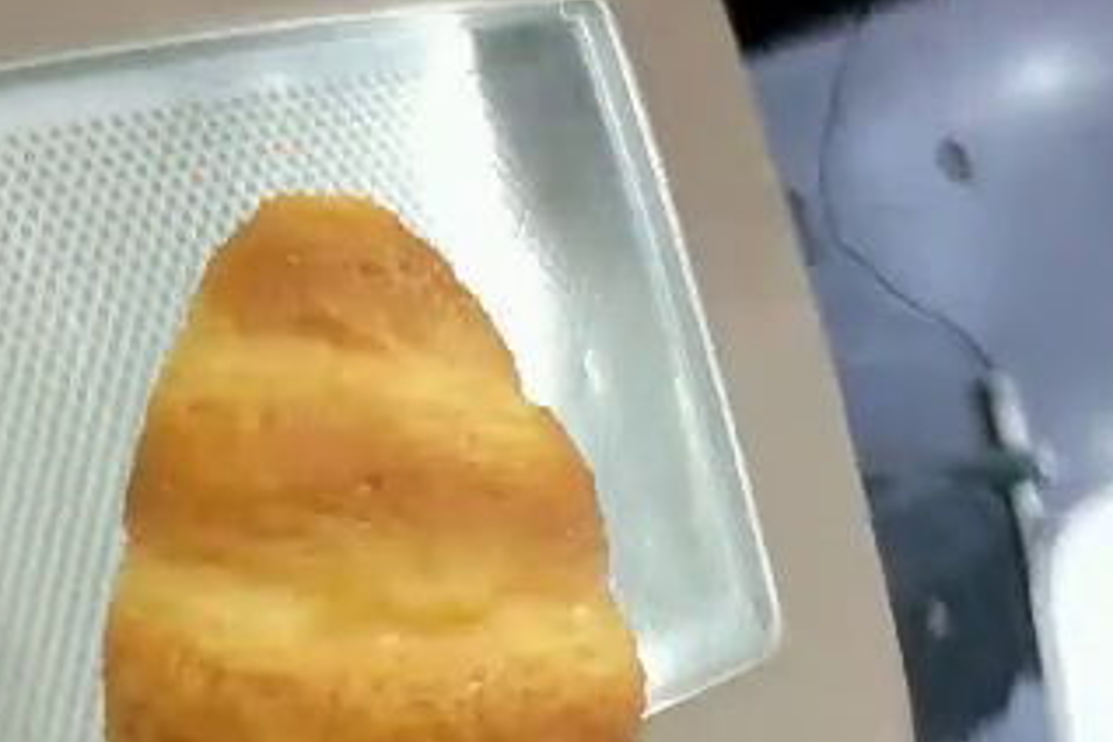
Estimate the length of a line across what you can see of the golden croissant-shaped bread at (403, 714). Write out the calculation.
Actual size: about 4.7 cm
Opposite edges: (106, 714), (638, 714)
Size in the image = 638 - 106 = 532 px
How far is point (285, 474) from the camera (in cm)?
10.4
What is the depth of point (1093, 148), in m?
2.121
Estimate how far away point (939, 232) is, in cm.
188.5
